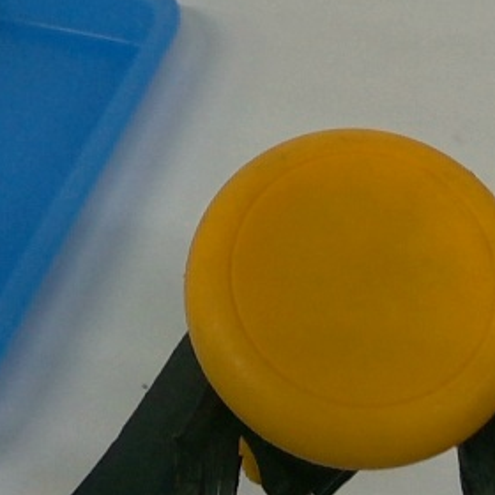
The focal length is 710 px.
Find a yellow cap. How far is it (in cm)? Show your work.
Pixel: (359, 296)
Endpoints: (358, 129), (358, 467)
Apparent size = 467 - 129 = 338 px
Real size ≈ 3.6 cm
Depth = focal length × real size / apparent size = 710 × 3.6 / 338 = 7.6 cm
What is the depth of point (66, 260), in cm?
31.6
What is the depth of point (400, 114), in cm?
36.1
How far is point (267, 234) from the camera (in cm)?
7.5
